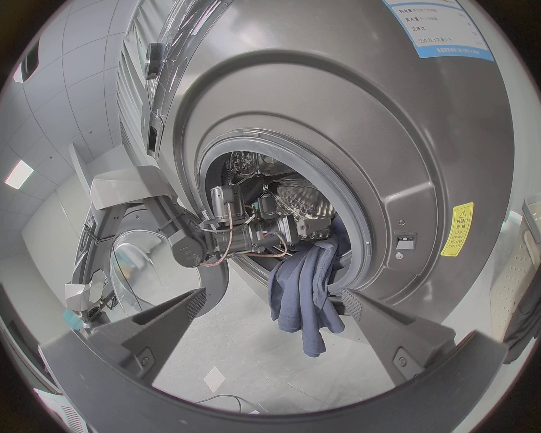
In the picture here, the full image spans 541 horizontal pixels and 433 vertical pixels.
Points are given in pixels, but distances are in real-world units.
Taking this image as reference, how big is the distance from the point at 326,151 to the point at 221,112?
122 mm

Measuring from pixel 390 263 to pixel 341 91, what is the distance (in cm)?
16.7

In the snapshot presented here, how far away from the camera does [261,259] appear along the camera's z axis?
0.373 meters

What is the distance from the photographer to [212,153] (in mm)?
183

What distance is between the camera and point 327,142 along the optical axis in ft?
0.338

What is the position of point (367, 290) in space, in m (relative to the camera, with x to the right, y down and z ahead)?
(0.141, 0.109, 0.175)

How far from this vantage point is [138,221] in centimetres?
29.2

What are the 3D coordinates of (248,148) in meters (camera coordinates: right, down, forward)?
(-0.023, -0.071, 0.144)

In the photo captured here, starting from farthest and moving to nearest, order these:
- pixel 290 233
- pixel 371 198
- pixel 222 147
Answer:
pixel 290 233, pixel 222 147, pixel 371 198

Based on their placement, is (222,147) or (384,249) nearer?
(384,249)

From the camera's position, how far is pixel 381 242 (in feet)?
0.405

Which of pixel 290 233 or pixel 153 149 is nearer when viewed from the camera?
pixel 290 233

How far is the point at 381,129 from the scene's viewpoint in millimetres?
72

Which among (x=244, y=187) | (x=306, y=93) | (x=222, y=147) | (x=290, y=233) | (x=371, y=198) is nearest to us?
(x=306, y=93)

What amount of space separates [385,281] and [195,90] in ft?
1.071

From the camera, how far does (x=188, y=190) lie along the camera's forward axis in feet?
1.075

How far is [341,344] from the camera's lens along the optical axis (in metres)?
0.357

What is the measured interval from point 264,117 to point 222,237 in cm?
17.6

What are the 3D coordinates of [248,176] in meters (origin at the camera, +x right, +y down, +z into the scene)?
(-0.087, -0.151, 0.545)

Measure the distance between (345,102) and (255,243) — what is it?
218 millimetres

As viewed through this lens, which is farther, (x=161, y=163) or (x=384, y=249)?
(x=161, y=163)

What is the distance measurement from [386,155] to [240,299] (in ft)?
2.805

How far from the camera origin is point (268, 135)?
12.4 centimetres
